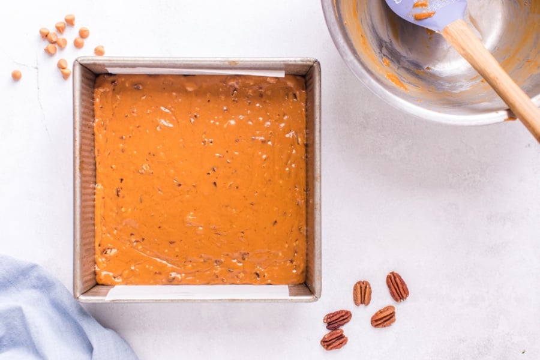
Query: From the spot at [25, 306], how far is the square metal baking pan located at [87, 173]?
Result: 14.9 centimeters
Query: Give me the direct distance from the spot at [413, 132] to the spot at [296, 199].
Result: 13.8 centimeters
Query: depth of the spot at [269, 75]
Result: 73.1 centimeters
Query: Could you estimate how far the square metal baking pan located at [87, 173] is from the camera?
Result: 72.6 centimeters
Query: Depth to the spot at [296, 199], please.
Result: 74.1 centimeters
